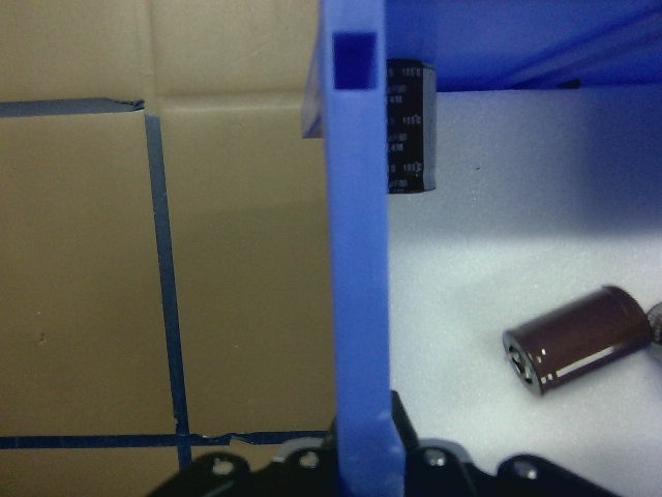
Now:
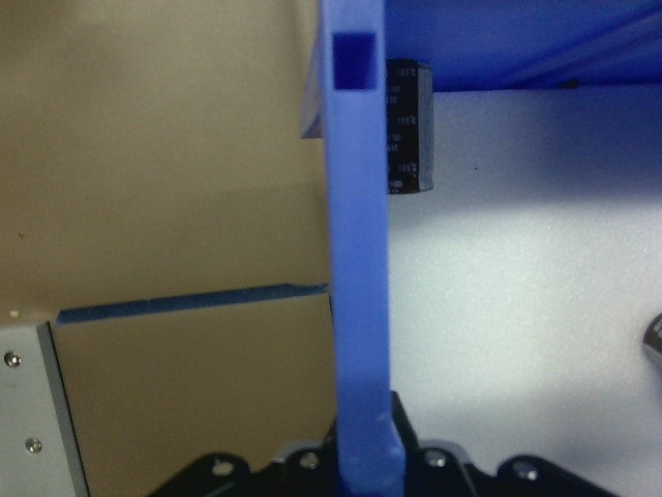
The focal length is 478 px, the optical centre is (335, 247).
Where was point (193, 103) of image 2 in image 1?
out of view
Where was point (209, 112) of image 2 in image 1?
out of view
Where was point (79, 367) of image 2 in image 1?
out of view
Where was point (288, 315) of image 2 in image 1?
[106, 130]
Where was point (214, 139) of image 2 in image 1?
out of view
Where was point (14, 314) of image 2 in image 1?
out of view
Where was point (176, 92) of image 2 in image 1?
out of view
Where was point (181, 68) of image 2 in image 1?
out of view
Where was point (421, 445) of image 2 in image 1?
on the gripper
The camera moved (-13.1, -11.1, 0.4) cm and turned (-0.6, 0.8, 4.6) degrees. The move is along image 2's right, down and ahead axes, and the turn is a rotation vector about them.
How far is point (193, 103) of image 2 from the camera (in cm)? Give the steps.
In image 1: out of view, so can't triangulate
Depth: about 29.5 cm
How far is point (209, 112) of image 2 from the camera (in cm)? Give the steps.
In image 1: out of view, so can't triangulate
Depth: about 29.6 cm
